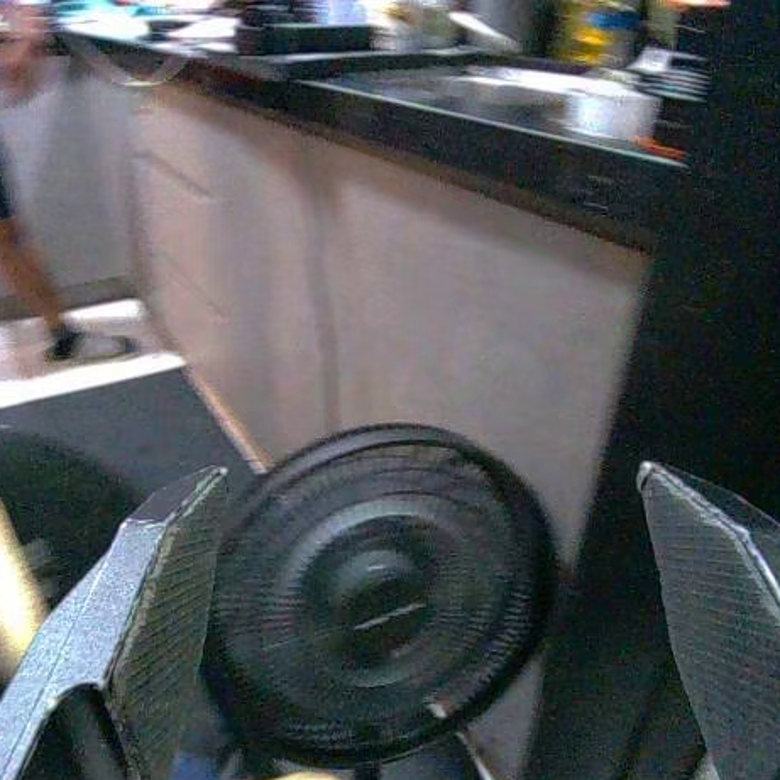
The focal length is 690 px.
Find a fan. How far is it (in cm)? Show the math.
Position in the image: (384, 587)
Edge pixels: (360, 765), (407, 424)
Size in pixels = sqrt((407 - 360)^2 + (765 - 424)^2) = 344 px
Actual size: about 30.6 cm
Depth = focal length * actual size / size in pixels = 690 * 30.6 / 344 = 61.4 cm
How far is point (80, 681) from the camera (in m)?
0.067
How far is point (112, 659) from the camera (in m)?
0.069
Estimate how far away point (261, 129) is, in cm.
94.1
